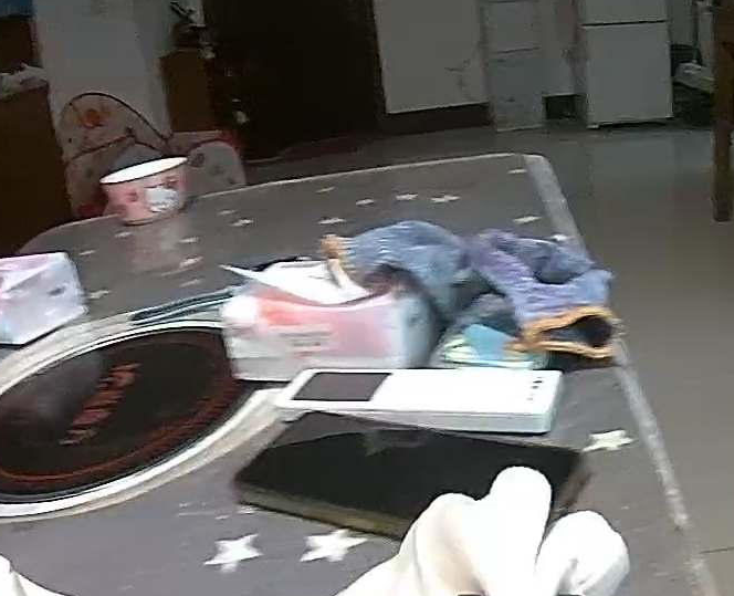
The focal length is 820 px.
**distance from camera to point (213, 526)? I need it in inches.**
Roughly 15.0 inches.

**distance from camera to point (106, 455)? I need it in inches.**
Roughly 18.9 inches.

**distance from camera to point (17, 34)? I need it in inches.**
Roughly 154.9 inches.

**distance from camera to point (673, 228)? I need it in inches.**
Roughly 106.6 inches.

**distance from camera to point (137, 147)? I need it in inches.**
Roughly 160.6 inches.

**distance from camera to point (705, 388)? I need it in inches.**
Roughly 66.9 inches.

